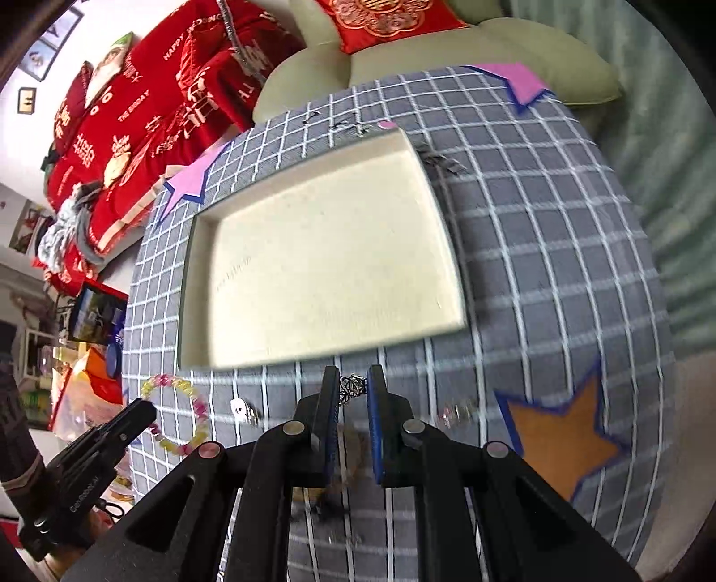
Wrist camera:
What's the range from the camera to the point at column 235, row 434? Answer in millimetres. The point at column 235, row 434 sits about 252 millimetres away.
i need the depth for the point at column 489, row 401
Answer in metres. 0.184 metres, roughly.
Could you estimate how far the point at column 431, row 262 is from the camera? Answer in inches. Estimated at 8.9 inches.
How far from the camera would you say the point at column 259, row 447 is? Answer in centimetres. That's 6.6 centimetres.
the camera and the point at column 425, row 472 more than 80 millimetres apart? No.
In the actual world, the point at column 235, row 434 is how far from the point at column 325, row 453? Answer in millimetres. I get 236 millimetres.
